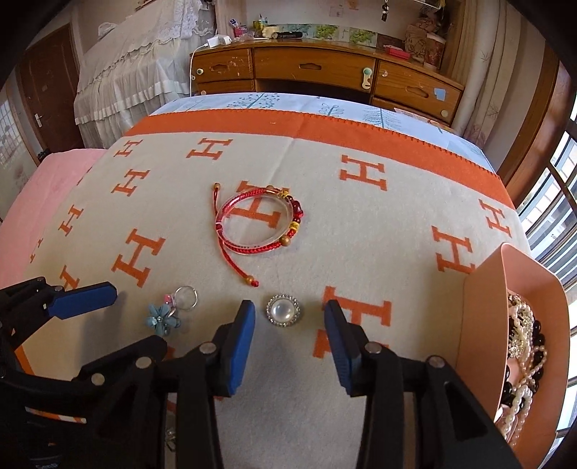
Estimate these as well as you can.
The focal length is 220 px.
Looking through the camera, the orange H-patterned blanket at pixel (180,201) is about 18.1 cm away.
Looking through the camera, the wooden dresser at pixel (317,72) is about 64.6 cm away.
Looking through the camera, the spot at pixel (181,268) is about 14.5 cm away.
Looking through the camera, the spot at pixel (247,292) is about 13.6 cm away.
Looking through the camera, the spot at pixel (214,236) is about 15.9 cm away.
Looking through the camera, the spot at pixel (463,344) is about 10.5 cm away.
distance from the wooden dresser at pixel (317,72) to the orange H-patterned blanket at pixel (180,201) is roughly 81.6 cm
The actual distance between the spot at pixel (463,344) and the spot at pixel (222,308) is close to 16.6 cm.
